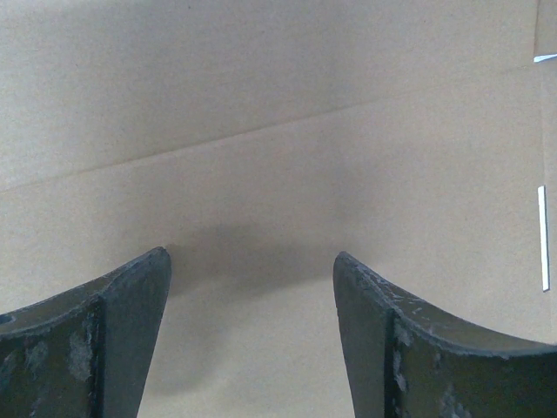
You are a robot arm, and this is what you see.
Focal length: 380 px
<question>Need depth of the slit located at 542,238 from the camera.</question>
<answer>About 19.1 cm from the camera.</answer>
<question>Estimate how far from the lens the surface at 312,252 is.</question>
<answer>Approximately 16.0 cm.</answer>
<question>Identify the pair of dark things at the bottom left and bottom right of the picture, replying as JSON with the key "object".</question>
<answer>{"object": "gripper fingers"}</answer>
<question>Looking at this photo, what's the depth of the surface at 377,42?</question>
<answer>The camera is 14.9 cm from the surface at 377,42.</answer>
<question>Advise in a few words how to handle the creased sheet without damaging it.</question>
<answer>Gently, without bending the crease further</answer>
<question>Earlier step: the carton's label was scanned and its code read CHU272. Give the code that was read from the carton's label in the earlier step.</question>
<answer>CHU272</answer>
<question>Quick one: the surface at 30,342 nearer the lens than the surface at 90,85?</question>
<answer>Yes</answer>
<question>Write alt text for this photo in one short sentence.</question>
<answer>Two dark gripper fingers hover over a creased piece of brown cardboard.</answer>
